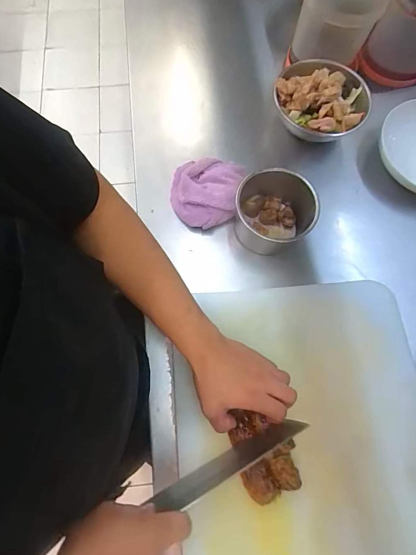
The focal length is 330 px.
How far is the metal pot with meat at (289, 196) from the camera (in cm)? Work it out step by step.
Opposite edges: (273, 168), (273, 254)
Real size ≈ 14.0 cm
Size in the image = 254 − 168 = 86 px
Distance from the camera = focal length × real size ÷ size in the image = 330 × 14.0 ÷ 86 = 53.7 cm
